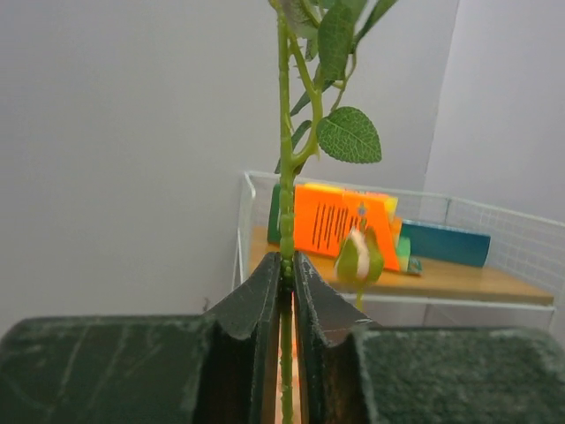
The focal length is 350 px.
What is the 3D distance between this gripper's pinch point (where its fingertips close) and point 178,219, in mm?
328

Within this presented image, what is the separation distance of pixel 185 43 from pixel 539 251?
0.46 meters

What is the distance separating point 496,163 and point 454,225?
0.318 ft

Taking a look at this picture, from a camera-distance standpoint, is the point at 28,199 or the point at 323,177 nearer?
the point at 28,199

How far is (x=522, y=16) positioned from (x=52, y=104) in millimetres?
577

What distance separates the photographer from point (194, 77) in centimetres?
42.9

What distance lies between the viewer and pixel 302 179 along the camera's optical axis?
0.52 meters

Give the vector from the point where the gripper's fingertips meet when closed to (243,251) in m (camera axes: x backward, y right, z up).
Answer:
(-0.194, -0.044, -0.015)

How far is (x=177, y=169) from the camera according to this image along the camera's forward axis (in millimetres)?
438

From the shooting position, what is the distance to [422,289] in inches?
12.00

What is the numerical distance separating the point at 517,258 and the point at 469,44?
334 millimetres

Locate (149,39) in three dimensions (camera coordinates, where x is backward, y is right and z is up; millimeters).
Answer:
(-406, -165, 210)

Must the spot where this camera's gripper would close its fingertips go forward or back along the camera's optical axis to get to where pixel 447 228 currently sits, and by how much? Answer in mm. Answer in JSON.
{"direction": "forward", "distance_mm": 246}

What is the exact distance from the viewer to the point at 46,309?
40.3 centimetres

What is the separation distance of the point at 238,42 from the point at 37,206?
0.31m

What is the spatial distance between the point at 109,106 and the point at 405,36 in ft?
1.42

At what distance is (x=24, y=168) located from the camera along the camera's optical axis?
0.39m

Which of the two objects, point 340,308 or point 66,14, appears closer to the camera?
point 340,308

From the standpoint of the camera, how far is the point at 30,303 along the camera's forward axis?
39.7cm

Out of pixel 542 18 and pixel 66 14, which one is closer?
pixel 66 14

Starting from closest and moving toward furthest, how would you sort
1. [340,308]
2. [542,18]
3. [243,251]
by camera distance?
[340,308], [243,251], [542,18]

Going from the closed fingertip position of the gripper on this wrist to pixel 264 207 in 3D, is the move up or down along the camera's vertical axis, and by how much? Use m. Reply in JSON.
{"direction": "up", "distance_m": 0.032}

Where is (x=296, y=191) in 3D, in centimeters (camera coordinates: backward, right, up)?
(-36.0, 0.7, 2.7)

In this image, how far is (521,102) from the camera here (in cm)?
42.5

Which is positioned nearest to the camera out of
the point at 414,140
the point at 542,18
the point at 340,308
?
the point at 340,308

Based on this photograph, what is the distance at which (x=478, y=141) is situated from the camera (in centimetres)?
48.4

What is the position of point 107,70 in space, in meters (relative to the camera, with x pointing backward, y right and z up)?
(-0.397, -0.211, 0.170)
